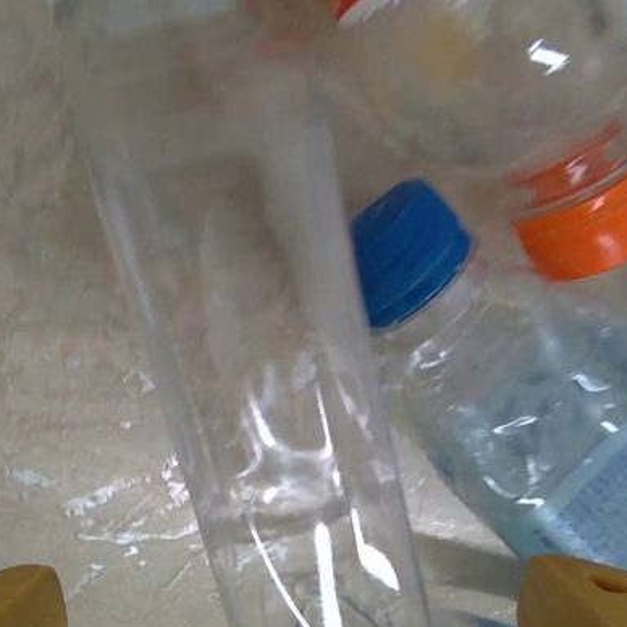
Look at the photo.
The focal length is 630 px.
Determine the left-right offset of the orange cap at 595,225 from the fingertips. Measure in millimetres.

right by 65 millimetres

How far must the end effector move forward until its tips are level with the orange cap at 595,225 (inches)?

2.4 inches

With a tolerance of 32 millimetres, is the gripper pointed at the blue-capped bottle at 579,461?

nope

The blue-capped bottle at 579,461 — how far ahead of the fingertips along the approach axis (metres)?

0.042 metres

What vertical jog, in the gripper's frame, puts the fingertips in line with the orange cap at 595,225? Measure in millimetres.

up by 39 millimetres

